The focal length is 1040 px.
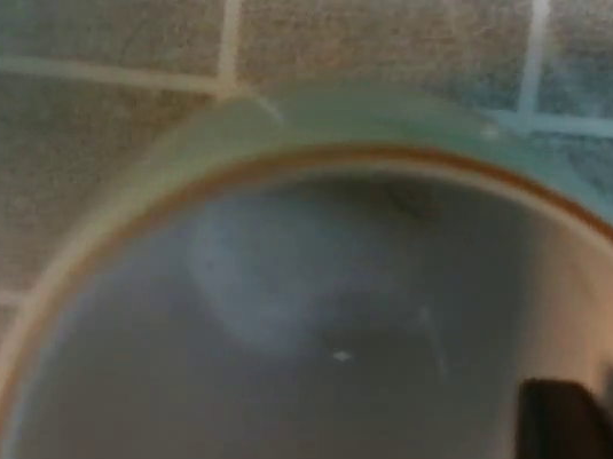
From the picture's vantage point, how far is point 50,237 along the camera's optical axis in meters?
0.17

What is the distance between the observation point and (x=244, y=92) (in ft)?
0.54

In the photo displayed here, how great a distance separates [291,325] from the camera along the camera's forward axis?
0.17m

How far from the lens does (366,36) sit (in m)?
0.16

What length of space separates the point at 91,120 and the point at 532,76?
70mm

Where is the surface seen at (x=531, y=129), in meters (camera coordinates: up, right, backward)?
(0.016, 0.036, -0.165)

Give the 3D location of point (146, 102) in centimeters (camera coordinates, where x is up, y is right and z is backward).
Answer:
(2.0, -2.5, -16.5)

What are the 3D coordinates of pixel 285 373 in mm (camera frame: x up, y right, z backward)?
(-24, -3, -172)

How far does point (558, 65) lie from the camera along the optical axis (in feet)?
0.53

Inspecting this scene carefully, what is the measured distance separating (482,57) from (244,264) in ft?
0.17

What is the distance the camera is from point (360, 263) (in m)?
0.17

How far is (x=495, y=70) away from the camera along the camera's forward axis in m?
0.16

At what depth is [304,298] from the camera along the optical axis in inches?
6.71

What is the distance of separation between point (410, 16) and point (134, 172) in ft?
0.16

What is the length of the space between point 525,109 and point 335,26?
3.3 centimetres

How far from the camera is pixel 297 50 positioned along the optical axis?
0.16 m
